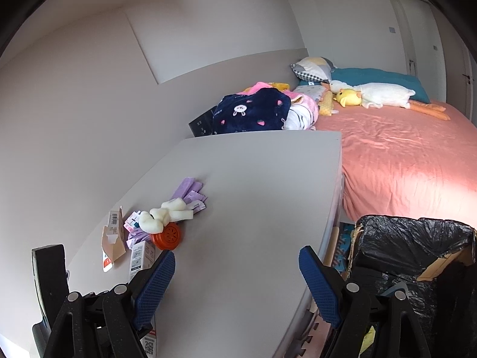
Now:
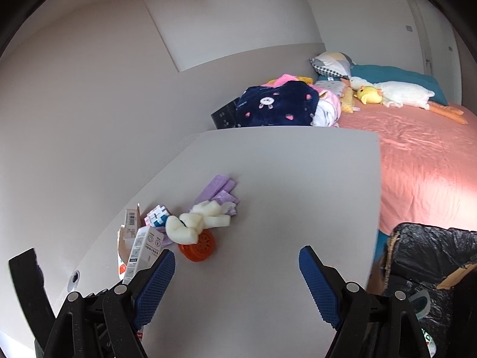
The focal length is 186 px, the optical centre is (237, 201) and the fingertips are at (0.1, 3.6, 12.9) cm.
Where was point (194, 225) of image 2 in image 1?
[160, 217]
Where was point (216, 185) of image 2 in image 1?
[185, 186]
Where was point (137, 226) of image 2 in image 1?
[119, 225]
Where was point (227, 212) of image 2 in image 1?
[193, 208]
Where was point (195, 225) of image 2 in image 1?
[161, 217]
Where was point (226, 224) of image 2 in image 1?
[190, 217]
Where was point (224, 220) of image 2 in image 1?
[188, 214]
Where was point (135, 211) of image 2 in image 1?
[117, 212]
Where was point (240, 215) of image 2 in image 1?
[206, 211]
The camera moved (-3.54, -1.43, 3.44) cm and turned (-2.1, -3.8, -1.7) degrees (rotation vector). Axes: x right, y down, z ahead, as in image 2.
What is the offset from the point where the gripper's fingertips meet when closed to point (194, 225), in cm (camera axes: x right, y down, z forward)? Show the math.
In image 1: (160, 217)
Lens distortion: too large to triangulate
Depth ≈ 18.0 cm
Right of the camera ≈ -4.3 cm
Down from the camera ≈ 2.4 cm
From the fingertips = (right, down, depth) - fingertips = (-4.3, 2.4, 18.0) - (0.1, 3.6, 12.9) = (-4.4, -1.2, 5.1) cm
Between the fingers? no
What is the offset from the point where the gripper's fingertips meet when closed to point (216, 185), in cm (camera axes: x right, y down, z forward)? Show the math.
In image 1: (185, 186)
Lens distortion: small
Corrected for the turn = (185, 186) rotated by (2.1, 3.8, 1.7) degrees = (198, 178)
Disparity in x = 198 - 216 = -18 px
Pixels from centre = 198 - 237 = -39 px
Depth = (focal length · move right - pixels from centre · move ahead) / disparity = (186 · (-3.54) - (-39) · 3.44) / (-18) = (-658.44 - (-134.16)) / (-18) = -524.28 / (-18) = 29.1 cm
Right of the camera = (x - centre x) · depth / focal length = (216 - 237) · 29.1 / 186 = -3.3 cm
Down from the camera = (y - centre y) · depth / focal length = (185 - 201) · 29.1 / 186 = -2.5 cm
From the fingertips = (right, down, depth) - fingertips = (-3.3, -2.5, 29.1) - (0.1, 3.6, 12.9) = (-3.4, -6.1, 16.2) cm
Between the fingers? no
